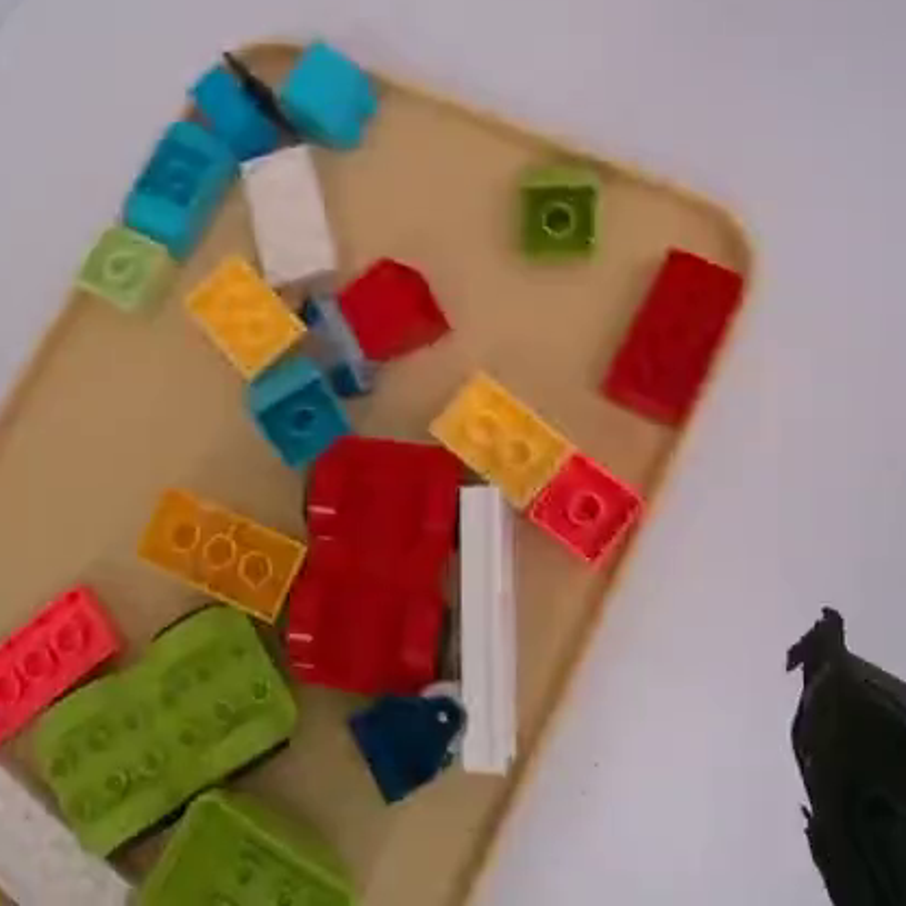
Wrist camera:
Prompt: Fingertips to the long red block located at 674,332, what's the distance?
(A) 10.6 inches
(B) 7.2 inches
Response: A

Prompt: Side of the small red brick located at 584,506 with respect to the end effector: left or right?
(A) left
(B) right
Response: B

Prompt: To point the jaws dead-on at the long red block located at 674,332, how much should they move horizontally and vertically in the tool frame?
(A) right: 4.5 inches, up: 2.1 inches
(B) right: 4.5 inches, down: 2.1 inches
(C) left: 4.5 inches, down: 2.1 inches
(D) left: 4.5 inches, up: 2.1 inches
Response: B

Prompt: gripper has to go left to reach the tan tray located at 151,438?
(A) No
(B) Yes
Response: B

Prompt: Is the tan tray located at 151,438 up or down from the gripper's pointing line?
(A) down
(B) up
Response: A

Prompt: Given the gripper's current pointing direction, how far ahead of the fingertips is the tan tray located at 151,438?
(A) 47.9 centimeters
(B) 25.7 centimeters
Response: B

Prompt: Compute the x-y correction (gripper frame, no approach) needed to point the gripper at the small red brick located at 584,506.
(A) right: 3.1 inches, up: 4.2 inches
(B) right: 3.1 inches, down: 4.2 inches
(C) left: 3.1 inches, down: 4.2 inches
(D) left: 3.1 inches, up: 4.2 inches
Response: B

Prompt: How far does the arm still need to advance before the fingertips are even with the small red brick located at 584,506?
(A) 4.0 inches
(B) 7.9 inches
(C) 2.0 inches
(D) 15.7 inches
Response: B

